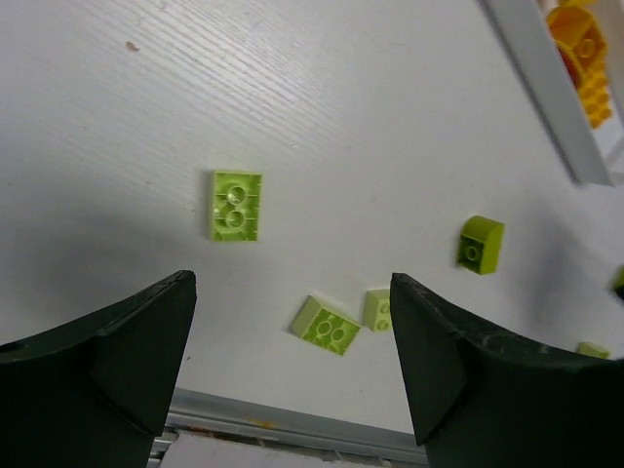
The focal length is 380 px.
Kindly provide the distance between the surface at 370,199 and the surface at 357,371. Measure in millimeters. 168 mm
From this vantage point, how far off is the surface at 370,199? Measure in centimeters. 31.2 cm
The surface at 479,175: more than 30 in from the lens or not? No
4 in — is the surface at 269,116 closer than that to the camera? No
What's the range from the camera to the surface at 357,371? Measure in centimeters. 36.5 cm
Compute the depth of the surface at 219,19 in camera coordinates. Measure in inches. 9.1 in
